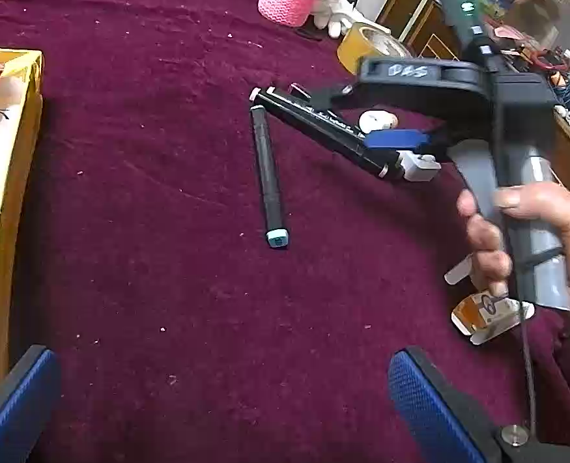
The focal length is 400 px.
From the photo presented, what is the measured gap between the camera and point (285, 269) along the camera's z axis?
0.843 feet

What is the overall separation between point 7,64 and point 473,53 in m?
0.31

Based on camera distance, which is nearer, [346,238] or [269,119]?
[346,238]

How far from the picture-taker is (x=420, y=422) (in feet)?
0.30

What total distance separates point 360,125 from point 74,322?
343mm

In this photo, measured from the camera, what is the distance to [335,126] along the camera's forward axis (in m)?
0.37

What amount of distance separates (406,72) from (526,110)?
0.240 ft

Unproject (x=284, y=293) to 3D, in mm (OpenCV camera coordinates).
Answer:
(0, 38, 245)

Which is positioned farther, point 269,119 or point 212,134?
point 269,119

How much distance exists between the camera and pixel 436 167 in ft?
1.32

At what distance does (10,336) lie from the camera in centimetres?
15.3

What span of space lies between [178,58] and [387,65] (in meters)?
0.24

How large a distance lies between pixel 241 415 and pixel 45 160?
197mm

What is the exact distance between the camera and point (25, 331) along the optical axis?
15.9cm

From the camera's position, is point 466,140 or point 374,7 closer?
point 466,140

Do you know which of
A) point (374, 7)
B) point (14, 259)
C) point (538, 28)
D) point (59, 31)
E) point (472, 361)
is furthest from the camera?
point (374, 7)

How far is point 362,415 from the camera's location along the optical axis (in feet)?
0.71

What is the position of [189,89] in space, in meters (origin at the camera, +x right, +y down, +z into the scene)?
(-0.083, -0.129, 0.339)

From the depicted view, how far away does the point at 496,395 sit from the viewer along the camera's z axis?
0.894ft

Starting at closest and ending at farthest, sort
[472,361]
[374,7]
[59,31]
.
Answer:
1. [472,361]
2. [59,31]
3. [374,7]

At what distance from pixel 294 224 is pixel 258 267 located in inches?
2.05

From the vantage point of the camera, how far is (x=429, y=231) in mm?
362

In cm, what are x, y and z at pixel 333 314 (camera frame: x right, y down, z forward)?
(3.2, 5.3, 25.2)
